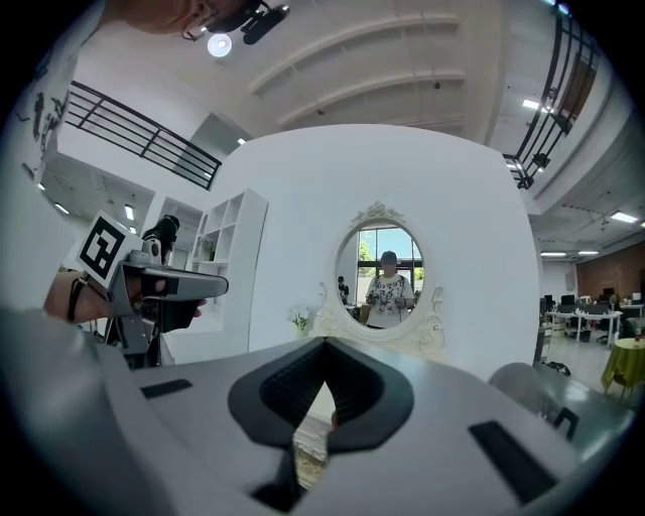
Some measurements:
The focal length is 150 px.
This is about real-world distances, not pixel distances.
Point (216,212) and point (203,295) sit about 1.907 metres from each other.
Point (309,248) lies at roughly 0.992 metres from the camera.
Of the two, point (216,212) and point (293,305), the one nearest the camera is point (293,305).
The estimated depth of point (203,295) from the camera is 0.155 metres.
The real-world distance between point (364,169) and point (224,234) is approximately 1.313 metres.
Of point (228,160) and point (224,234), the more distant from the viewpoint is point (228,160).
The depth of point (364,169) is 0.924 metres.
